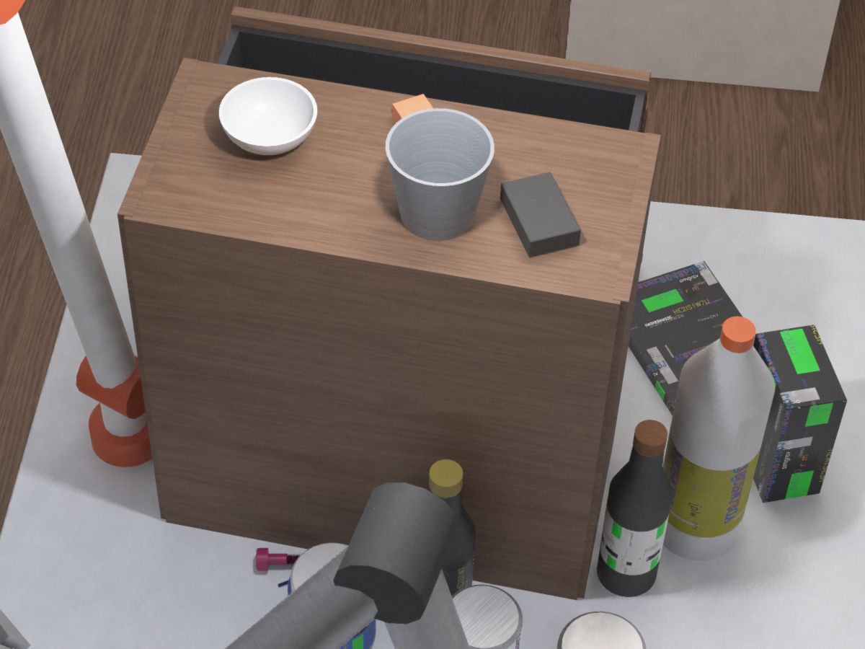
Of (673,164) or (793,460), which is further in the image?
(673,164)

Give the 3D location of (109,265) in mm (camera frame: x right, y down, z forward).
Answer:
(-361, -67, 2249)

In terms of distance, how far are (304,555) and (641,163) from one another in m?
0.49

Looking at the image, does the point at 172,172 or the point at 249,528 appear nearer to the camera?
the point at 172,172

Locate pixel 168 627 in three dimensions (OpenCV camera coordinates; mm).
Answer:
(-257, 294, 1952)

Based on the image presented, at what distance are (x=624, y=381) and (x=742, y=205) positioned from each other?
1102mm

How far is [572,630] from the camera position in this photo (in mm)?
1919

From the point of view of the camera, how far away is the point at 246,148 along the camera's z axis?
1.71 meters

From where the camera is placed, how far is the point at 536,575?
6.440ft

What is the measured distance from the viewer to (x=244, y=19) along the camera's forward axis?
73.78 inches

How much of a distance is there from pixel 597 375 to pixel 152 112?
1.74 meters

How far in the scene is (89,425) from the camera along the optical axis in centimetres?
206.5

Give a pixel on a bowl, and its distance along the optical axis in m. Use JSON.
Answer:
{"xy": [268, 115], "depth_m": 1.760}

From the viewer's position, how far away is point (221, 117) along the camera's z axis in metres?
1.72

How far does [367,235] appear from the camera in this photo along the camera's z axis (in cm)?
167.7

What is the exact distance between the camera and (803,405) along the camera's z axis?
1943 mm

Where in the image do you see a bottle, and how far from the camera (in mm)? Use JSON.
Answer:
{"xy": [716, 442], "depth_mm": 1863}

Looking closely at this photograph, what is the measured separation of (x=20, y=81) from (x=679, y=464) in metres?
0.72

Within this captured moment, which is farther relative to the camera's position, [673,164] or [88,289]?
[673,164]
